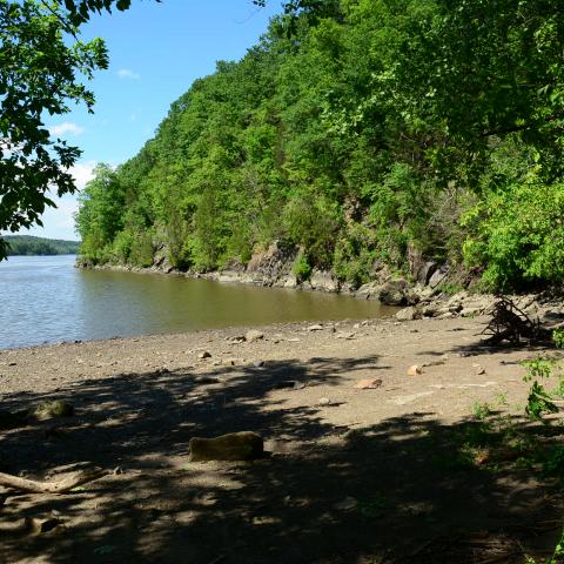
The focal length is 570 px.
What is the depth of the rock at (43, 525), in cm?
523.8
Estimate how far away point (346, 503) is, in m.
5.20
